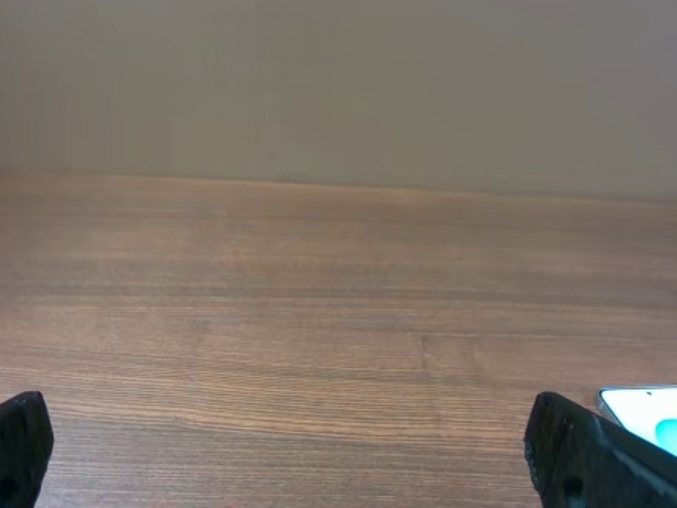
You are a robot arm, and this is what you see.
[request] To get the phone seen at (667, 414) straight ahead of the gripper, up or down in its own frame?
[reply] Down.
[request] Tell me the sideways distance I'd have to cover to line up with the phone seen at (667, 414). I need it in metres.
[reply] 0.24 meters to the right.
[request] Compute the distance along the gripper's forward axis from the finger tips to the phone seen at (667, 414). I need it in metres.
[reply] About 0.16 meters.
